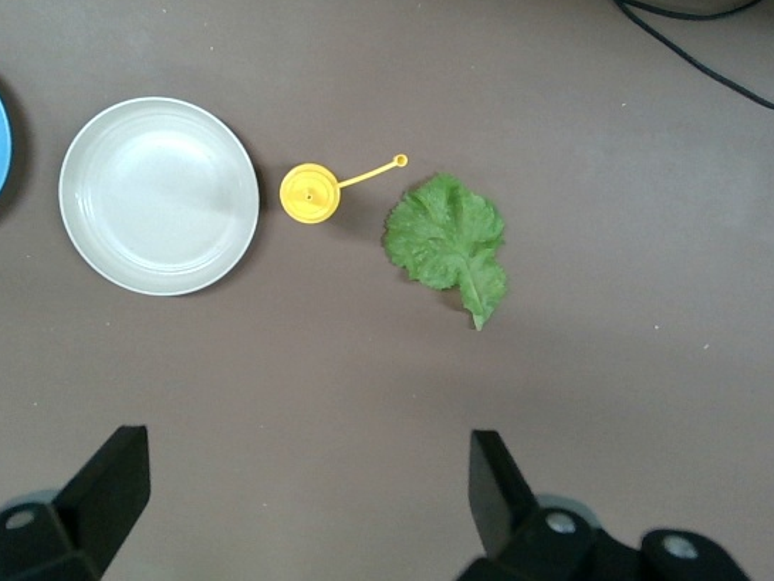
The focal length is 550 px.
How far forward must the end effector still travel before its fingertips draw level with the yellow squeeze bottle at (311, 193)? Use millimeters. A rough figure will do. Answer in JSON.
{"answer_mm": 272}
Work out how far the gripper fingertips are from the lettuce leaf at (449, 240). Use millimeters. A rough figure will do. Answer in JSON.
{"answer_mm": 434}
